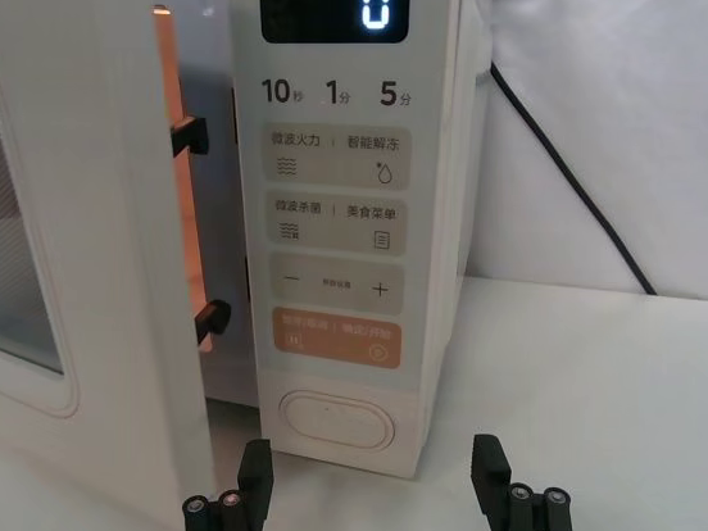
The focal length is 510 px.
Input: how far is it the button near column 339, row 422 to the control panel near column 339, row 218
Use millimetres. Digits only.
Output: 104
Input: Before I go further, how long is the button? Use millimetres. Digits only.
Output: 58
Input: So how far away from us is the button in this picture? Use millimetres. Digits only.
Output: 247
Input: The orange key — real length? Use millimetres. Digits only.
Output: 59
